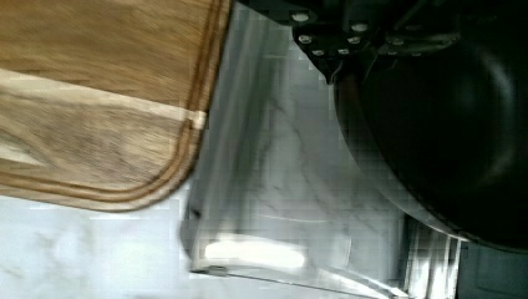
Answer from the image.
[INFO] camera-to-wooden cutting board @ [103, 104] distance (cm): 29.3
